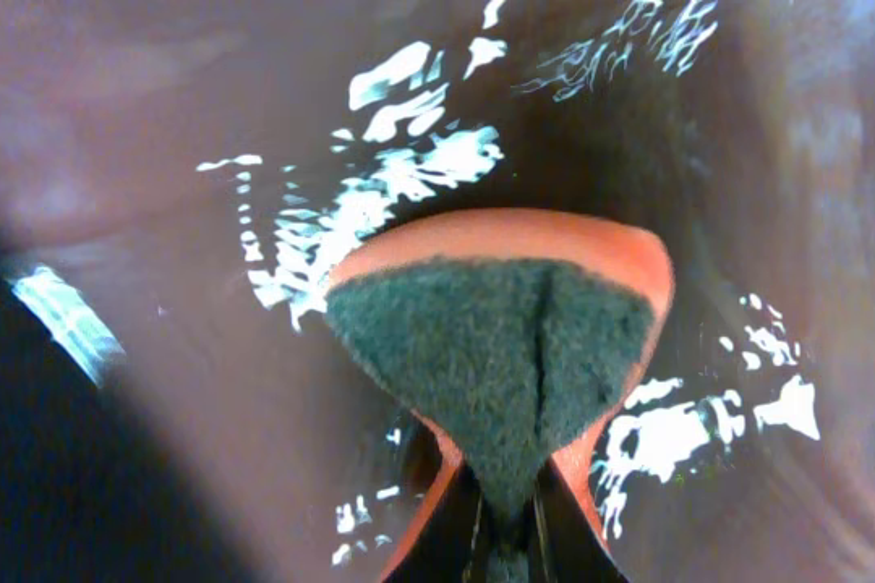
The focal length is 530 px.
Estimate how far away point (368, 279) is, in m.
0.085
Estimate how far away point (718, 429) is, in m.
0.107
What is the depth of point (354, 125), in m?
0.092
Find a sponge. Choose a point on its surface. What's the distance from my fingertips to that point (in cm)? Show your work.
Where the fingertips would meet: pixel (504, 482), depth ≈ 9.5 cm
Sponge: pixel (498, 340), depth ≈ 7.8 cm
Forward = object depth - fingertip depth = 7.8 - 9.5 = -1.7 cm
Right of the fingertips ≈ -0.1 cm
Down from the fingertips ≈ -2.7 cm
Total distance = √(forward² + right² + down²) = √((-1.7)² + (-0.1)² + (-2.7)²) = 3.2 cm
